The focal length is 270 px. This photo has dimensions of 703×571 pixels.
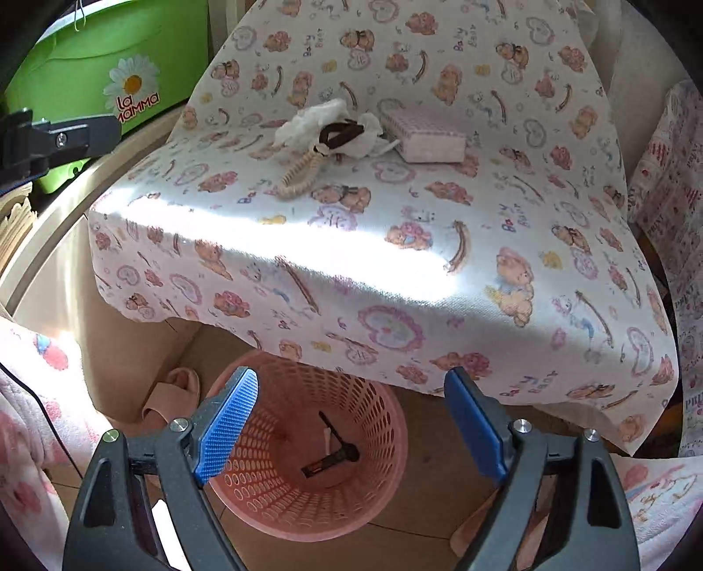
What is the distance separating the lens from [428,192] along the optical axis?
0.530ft

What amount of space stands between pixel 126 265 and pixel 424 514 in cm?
60.6

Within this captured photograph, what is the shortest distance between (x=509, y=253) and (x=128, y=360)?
565 mm

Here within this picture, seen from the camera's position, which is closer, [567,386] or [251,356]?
[567,386]

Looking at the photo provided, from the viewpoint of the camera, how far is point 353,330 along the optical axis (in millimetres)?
142

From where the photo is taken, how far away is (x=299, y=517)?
243 millimetres

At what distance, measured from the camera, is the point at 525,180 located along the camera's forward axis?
191mm

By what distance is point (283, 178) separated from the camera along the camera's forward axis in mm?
161

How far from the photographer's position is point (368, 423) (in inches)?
15.16

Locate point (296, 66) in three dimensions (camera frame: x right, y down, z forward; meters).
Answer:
(-0.064, -0.268, 0.226)

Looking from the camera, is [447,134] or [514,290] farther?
[447,134]

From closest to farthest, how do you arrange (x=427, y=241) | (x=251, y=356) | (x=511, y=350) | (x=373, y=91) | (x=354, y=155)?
(x=511, y=350), (x=427, y=241), (x=354, y=155), (x=373, y=91), (x=251, y=356)

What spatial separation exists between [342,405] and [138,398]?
42.0 cm

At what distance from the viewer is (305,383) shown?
40.6cm

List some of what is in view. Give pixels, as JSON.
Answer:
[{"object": "beige coiled band", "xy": [301, 175]}, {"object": "dark hair tie", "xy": [340, 131]}, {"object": "pink mesh waste basket", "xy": [303, 457]}]

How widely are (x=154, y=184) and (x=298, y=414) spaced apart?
17.23 inches

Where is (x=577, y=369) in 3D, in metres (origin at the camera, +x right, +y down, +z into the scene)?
(0.122, 0.040, 0.103)

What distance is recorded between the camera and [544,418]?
435mm
